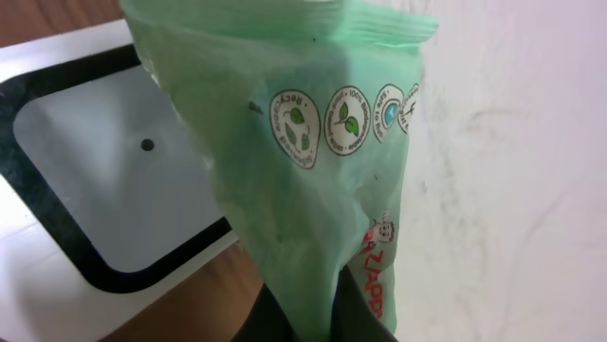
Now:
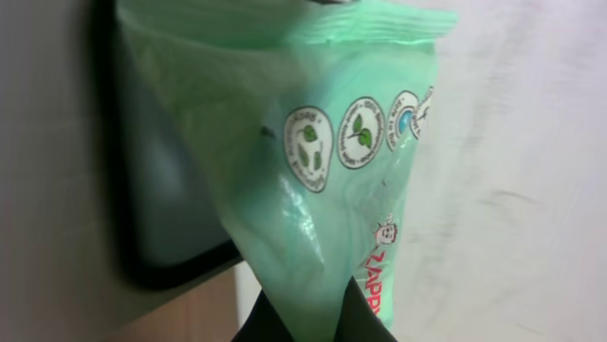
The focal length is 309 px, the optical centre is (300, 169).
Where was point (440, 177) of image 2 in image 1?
[410, 123]
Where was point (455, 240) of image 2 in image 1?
[458, 179]
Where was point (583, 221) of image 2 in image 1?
[578, 113]
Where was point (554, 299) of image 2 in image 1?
[597, 208]
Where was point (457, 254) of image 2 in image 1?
[468, 192]
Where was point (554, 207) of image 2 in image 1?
[537, 110]
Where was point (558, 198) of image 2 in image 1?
[535, 99]
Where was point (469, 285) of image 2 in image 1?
[498, 220]
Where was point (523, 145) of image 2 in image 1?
[468, 62]
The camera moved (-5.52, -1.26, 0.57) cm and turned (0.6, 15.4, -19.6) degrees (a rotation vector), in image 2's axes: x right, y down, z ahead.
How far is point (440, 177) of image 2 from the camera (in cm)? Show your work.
In image 1: (410, 123)
Lens distortion: small
Without the rotation = (410, 123) rotated by (-0.6, -15.4, 19.6) degrees = (332, 152)
Parallax in x = 332 - 440 = -108 px
Pixels from centre = 332 - 300 = 32 px
Depth = (focal length * move right - pixels from centre * move ahead) / parallax = (309 * (-5.52) - 32 * 0.57) / (-108) = (-1705.68 - 18.24) / (-108) = -1723.92 / (-108) = 16.0 cm
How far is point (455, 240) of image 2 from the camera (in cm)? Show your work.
In image 1: (458, 179)
Lens distortion: small
Without the rotation = (458, 179) rotated by (-0.6, -15.4, 19.6) degrees = (354, 216)
Parallax in x = 354 - 455 = -101 px
Pixels from centre = 354 - 300 = 54 px
Depth = (focal length * move right - pixels from centre * move ahead) / parallax = (309 * (-5.52) - 54 * 0.57) / (-101) = (-1705.68 - 30.78) / (-101) = -1736.46 / (-101) = 17.2 cm
